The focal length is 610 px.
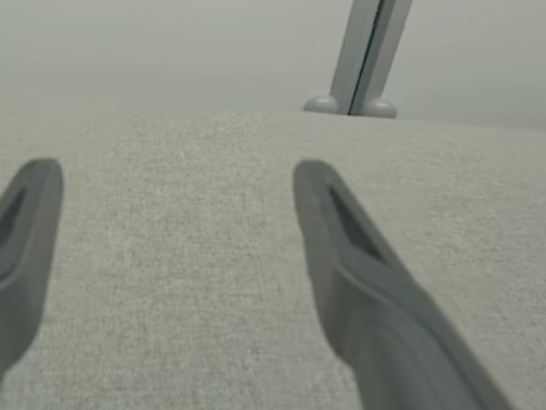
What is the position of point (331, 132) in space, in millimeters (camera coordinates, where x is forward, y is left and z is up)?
(394, -37, 47)

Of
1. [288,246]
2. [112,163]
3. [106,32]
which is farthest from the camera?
[106,32]

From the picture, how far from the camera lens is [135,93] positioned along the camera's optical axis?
0.680m

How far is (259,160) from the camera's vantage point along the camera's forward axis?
0.343m

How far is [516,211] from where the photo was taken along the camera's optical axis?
1.109 feet

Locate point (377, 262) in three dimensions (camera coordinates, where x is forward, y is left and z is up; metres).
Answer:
(0.087, -0.014, -0.008)

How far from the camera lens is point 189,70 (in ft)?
2.222

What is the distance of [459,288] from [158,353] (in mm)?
133

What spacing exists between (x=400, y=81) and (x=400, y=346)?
69.0 cm

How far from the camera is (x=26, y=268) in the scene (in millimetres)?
77

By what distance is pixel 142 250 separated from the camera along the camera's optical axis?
259mm

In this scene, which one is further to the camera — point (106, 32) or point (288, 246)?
point (106, 32)

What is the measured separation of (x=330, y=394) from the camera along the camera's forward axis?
0.719 ft

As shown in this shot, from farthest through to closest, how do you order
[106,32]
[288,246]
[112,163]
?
[106,32] → [112,163] → [288,246]

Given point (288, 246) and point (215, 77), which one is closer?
point (288, 246)

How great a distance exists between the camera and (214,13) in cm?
64.0

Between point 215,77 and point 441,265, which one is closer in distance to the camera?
point 441,265

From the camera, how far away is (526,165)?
0.392 m

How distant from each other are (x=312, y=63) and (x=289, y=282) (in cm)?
47.9

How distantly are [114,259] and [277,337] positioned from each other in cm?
7.4

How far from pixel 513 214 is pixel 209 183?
0.159m

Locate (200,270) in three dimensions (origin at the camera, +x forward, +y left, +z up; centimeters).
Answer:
(25.6, 3.0, -2.7)

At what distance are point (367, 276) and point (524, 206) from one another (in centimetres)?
28.7
